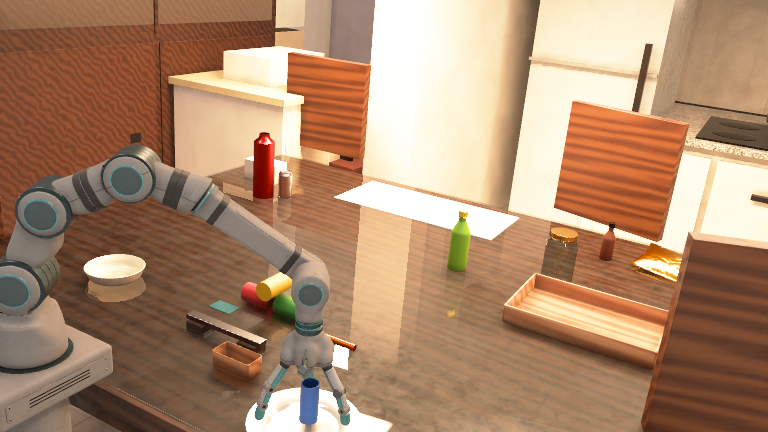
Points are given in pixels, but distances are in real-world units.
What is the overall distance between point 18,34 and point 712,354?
315.2 cm

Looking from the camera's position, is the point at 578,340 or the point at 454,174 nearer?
the point at 578,340

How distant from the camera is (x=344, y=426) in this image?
1561mm

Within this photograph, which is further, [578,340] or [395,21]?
[395,21]

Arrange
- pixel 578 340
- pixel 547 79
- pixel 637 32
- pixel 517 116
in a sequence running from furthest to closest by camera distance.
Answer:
pixel 517 116 > pixel 547 79 > pixel 637 32 > pixel 578 340

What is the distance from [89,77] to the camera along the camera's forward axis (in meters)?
3.580

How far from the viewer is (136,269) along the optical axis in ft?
7.258

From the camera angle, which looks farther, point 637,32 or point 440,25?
point 637,32

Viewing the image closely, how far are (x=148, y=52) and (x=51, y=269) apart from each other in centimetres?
267.8

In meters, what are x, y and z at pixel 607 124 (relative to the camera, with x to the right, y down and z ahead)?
(0.950, -0.389, 2.948)

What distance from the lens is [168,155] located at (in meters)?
4.191

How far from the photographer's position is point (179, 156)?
416.5 cm

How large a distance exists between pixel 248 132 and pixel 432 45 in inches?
44.20

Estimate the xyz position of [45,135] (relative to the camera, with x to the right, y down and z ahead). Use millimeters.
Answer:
(-1679, -399, 3440)

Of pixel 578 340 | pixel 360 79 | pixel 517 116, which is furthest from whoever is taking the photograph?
pixel 517 116

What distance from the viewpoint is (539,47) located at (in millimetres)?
4672

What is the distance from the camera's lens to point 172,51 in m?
4.023

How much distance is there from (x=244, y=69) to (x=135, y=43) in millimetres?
600

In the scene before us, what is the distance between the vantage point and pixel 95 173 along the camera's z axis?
1.376m

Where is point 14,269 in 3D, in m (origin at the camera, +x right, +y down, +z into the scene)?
(-0.748, 0.108, 1.404)

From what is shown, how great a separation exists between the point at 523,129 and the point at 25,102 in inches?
122.60

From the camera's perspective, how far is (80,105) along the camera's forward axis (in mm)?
3573

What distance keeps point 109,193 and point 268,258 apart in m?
0.342
